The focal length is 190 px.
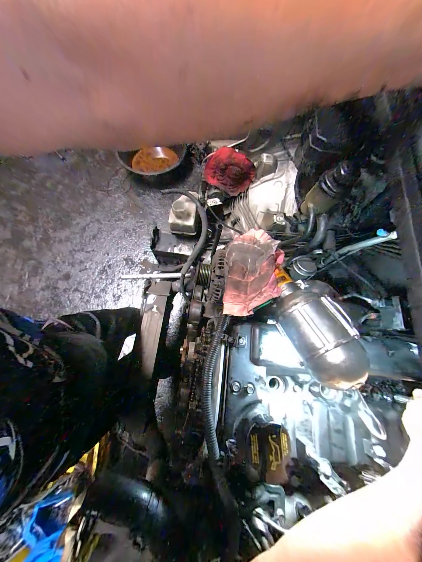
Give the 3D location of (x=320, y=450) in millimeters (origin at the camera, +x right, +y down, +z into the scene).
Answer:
(176, 272, 299)

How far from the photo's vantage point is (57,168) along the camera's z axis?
5.499 feet

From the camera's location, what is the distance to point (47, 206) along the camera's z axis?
1606 millimetres

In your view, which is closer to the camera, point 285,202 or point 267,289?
point 267,289

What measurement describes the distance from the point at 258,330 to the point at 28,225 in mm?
2097

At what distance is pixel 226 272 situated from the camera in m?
0.383

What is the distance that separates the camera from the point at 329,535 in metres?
0.184

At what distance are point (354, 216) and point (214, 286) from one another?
46.5 centimetres

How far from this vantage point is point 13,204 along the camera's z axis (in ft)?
4.992

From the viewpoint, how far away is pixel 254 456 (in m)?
0.237

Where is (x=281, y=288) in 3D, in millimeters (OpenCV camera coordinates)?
(118, 12, 310)

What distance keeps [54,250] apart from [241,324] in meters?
1.817

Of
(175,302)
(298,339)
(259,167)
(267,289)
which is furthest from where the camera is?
(175,302)

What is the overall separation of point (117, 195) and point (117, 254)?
2.014 feet

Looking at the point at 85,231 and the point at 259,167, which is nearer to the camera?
the point at 259,167

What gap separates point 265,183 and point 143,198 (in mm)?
1318

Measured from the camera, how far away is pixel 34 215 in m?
1.563

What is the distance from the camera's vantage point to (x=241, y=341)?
306 millimetres

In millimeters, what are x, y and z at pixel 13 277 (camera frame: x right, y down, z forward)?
(-1512, -24, 1423)

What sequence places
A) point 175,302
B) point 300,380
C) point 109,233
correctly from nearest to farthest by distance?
point 300,380, point 175,302, point 109,233

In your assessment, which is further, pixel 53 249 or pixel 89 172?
pixel 89 172

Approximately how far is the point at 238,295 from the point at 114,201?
181.0 cm

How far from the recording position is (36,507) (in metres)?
0.984
